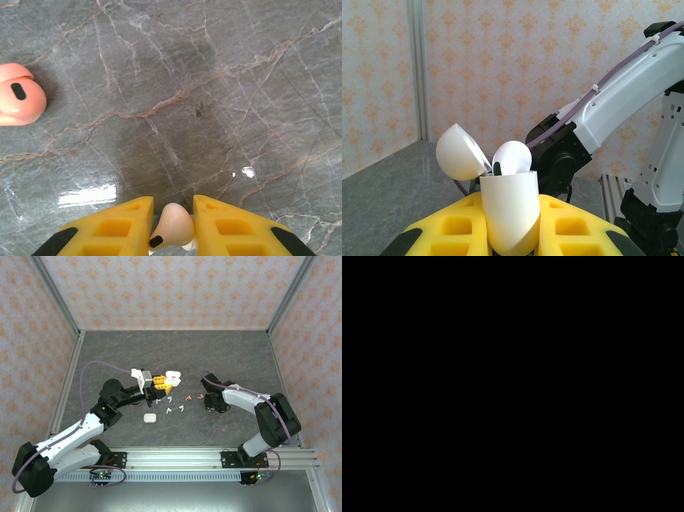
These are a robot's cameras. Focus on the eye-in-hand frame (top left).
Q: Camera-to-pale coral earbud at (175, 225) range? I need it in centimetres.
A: 8.6 cm.
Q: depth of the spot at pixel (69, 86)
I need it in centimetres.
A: 8.2 cm.
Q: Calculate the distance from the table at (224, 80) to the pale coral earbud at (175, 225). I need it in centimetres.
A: 6.2 cm.
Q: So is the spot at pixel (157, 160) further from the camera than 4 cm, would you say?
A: Yep.
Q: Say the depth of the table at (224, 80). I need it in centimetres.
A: 8.1 cm.
